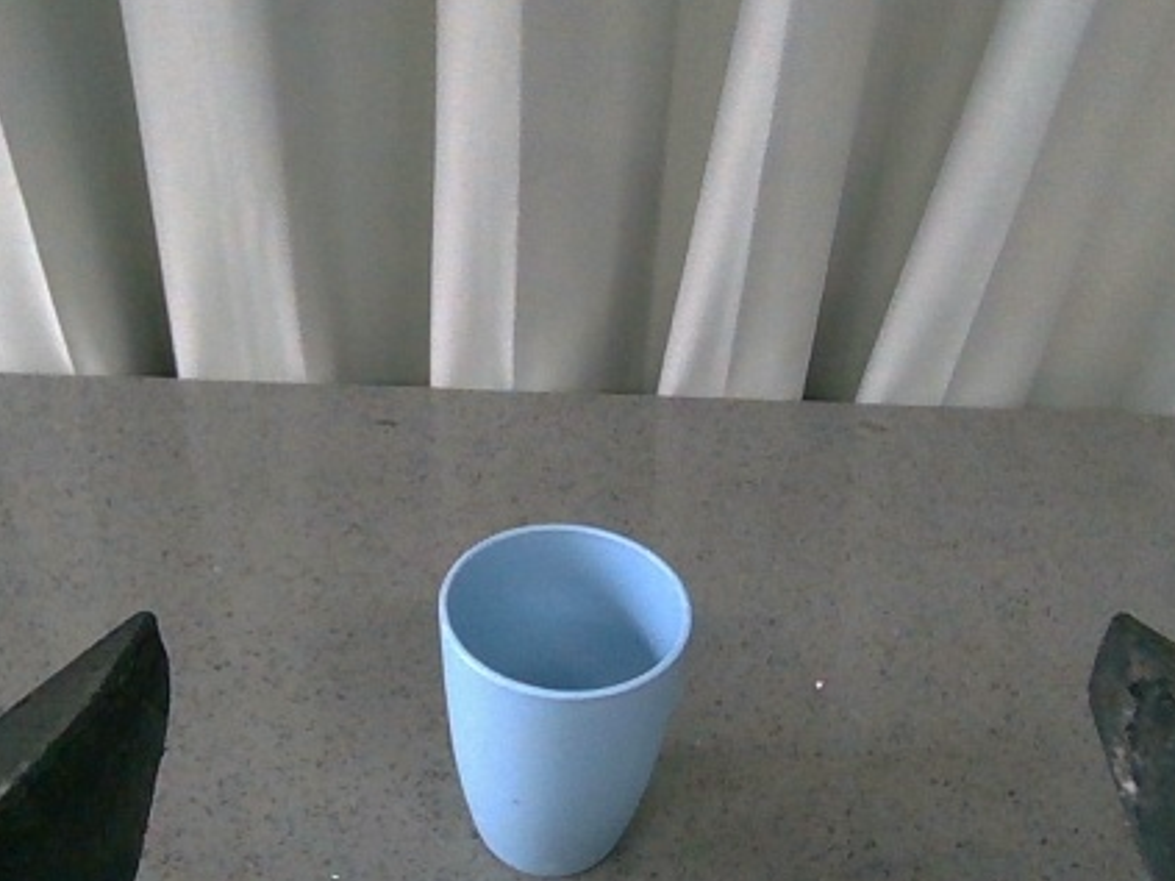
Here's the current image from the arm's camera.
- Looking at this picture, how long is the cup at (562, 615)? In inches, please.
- Approximately 4.6 inches.
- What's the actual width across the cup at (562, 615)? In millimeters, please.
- Approximately 70 millimeters.
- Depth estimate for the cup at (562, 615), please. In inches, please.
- Approximately 15.6 inches.
